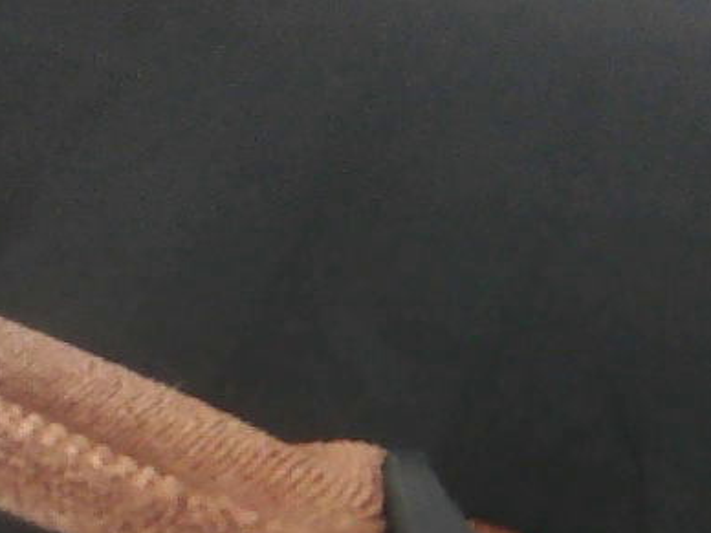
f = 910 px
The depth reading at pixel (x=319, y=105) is 813 millimetres.
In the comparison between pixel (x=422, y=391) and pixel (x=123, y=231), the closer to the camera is pixel (x=422, y=391).
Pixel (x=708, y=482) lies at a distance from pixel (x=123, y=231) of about 456 millimetres.
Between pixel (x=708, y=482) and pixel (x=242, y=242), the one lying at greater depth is pixel (x=242, y=242).
